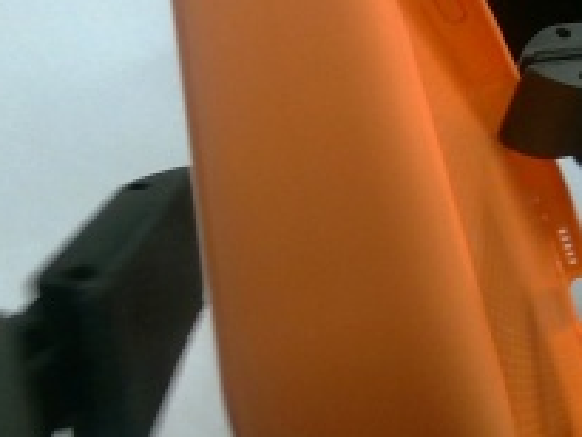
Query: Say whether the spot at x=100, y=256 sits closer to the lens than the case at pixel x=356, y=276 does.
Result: no
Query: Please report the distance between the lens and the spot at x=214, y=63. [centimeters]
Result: approximately 6.3 cm
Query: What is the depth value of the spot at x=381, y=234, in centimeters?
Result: approximately 5.4 cm
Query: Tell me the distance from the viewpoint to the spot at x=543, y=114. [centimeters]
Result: approximately 12.4 cm
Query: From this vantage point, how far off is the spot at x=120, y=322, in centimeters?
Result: approximately 7.7 cm
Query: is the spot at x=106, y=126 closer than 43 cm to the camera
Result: yes
